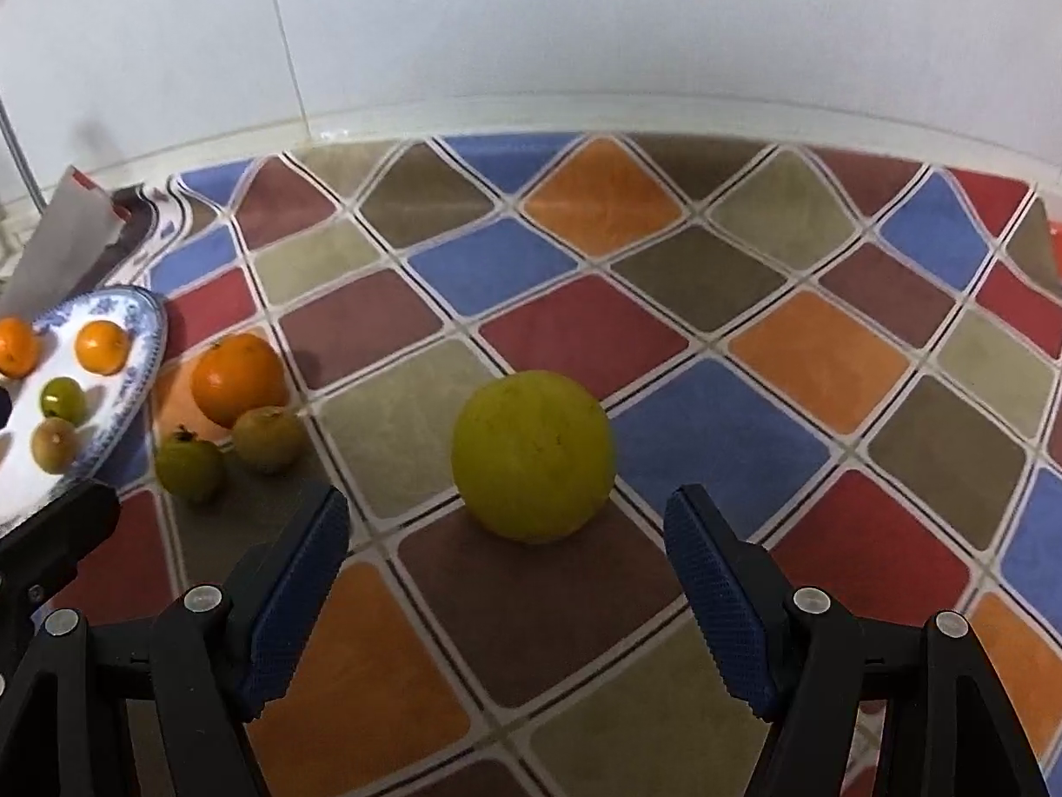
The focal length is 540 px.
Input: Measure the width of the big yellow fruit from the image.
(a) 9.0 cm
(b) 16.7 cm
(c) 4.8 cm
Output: c
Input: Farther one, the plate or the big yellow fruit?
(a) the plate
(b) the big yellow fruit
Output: a
